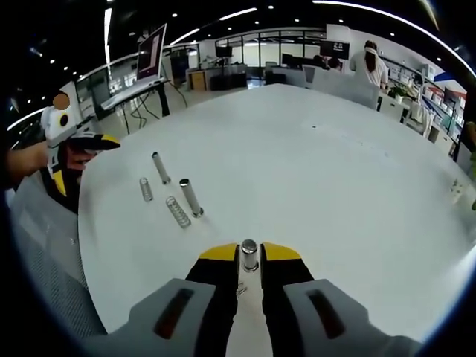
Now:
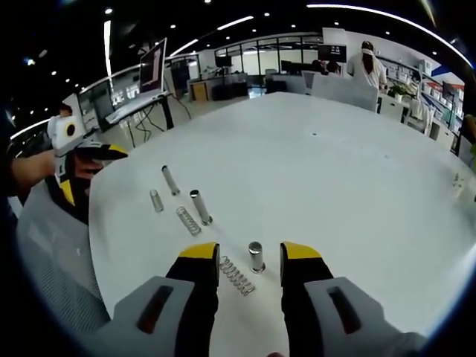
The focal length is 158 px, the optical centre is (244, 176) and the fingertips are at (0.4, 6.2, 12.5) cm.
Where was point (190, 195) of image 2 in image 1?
[180, 184]
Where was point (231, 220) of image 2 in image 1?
[223, 212]
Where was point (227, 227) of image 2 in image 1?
[218, 219]
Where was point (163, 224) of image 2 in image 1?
[152, 214]
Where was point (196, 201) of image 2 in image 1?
[186, 190]
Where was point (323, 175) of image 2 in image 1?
[322, 170]
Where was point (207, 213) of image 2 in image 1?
[198, 204]
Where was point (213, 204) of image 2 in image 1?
[204, 195]
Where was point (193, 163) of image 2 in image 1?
[185, 151]
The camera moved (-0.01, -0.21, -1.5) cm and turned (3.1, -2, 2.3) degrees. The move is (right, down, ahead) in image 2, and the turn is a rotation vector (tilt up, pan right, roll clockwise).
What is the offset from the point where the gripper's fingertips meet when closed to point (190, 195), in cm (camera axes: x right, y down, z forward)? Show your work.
In image 1: (180, 184)
Lens distortion: small
Corrected for the turn = (180, 184) rotated by (-3.1, 2, -2.3) degrees = (187, 195)
Disparity in x = 187 - 190 = -3 px, too small to triangulate
Estimated depth: about 17.8 cm
Right of the camera: about -6.3 cm
Down from the camera: about 2.2 cm
Offset = (right, down, depth) - fingertips = (-6.3, 2.2, 17.8) - (0.4, 6.2, 12.5) = (-6.7, -4.0, 5.3) cm
Is that point where the fingertips would close? no
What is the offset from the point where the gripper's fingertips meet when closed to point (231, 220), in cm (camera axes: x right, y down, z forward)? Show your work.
In image 1: (223, 212)
Lens distortion: small
Corrected for the turn = (223, 212) rotated by (-3.1, 2, -2.3) degrees = (230, 222)
Disparity in y = 222 - 220 = 2 px, too small to triangulate
Estimated depth: about 21.1 cm
Right of the camera: about -1.8 cm
Down from the camera: about 6.1 cm
Offset = (right, down, depth) - fingertips = (-1.8, 6.1, 21.1) - (0.4, 6.2, 12.5) = (-2.2, -0.1, 8.6) cm
Is that point where the fingertips would close? no
